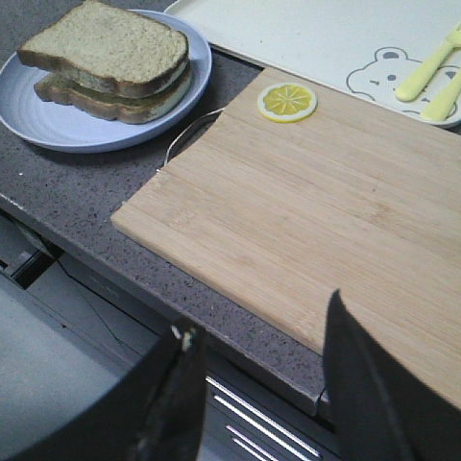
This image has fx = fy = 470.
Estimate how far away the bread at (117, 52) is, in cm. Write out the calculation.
Physical size ≈ 14.4 cm
Endpoints: (46, 28), (181, 74)
Size in pixels = √((181 - 46)² + (74 - 28)²) = 143 px
Depth = focal length · physical size / size in pixels = 470 · 14.4 / 143 = 47.3 cm
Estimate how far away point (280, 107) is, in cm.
45.9
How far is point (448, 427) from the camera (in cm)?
6.7
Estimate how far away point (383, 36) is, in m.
0.544
